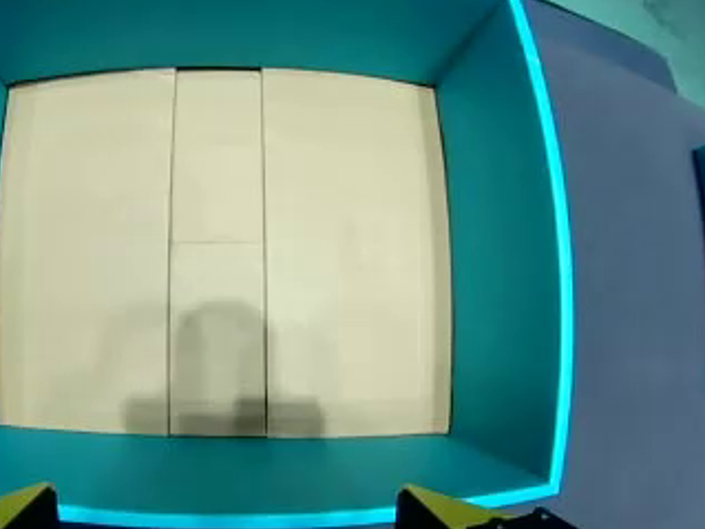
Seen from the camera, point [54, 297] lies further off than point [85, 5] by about fifty-eight millimetres.
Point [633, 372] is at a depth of four hundred seventeen millimetres.
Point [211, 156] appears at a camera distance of three hundred twenty-six millimetres.
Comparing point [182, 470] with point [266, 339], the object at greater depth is point [266, 339].
